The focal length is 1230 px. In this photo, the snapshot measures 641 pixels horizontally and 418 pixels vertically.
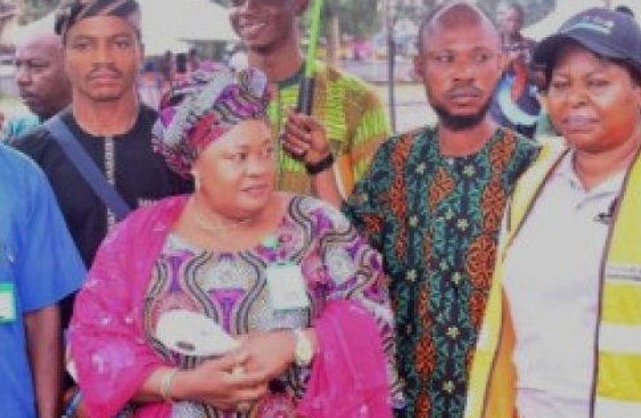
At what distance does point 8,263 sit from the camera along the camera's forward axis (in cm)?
297

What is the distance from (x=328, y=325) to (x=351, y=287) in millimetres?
134

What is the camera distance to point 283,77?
4.08m

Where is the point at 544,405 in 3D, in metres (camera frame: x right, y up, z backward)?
(0.51, -0.45, -2.83)

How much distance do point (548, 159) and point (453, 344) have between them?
23.5 inches

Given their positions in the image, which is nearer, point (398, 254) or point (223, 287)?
point (223, 287)

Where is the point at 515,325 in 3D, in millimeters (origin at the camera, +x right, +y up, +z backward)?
(459, -275, -2913)

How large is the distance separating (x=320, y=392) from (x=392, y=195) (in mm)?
816

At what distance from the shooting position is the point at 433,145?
3.44 metres

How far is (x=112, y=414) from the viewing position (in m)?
2.81

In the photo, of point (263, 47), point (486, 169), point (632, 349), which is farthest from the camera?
point (263, 47)

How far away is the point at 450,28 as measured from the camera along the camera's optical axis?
3346 millimetres

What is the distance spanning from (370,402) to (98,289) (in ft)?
2.25

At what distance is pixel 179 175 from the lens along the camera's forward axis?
3.37m

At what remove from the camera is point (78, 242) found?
3442 mm

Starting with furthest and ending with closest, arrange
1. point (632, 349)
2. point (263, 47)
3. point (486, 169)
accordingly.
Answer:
point (263, 47)
point (486, 169)
point (632, 349)

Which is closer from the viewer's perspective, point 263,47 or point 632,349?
point 632,349

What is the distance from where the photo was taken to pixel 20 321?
303cm

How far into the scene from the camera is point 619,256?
105 inches

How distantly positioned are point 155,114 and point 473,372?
4.18 feet

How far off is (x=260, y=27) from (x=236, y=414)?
63.8 inches

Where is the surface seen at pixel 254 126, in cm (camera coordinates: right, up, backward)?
(-16, 19, -289)

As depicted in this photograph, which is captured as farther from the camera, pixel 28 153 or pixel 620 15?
pixel 28 153
